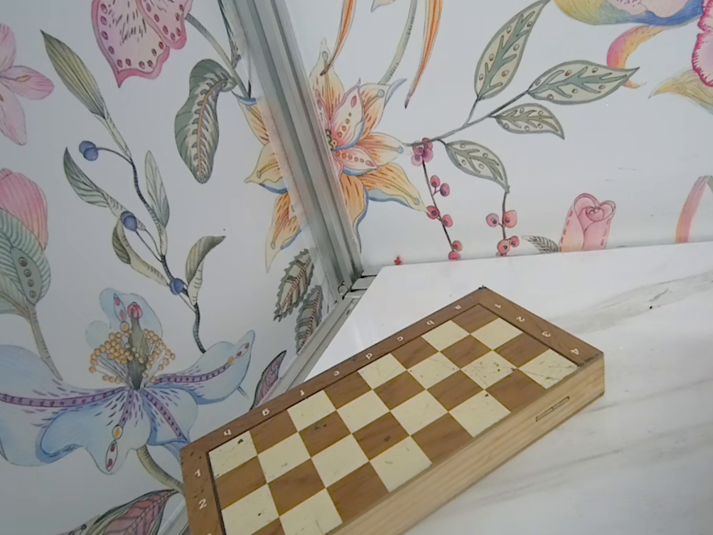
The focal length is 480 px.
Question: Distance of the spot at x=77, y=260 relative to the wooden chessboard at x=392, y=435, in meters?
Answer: The distance is about 0.230 m.

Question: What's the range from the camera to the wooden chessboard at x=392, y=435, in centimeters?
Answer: I'd estimate 25.7 cm.

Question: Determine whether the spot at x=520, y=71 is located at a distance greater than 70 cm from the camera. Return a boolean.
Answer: false

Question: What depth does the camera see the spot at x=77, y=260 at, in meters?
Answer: Roughly 0.336 m from the viewpoint.

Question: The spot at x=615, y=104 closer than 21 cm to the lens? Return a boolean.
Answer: false

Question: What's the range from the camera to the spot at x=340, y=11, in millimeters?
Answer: It's 481 mm away.

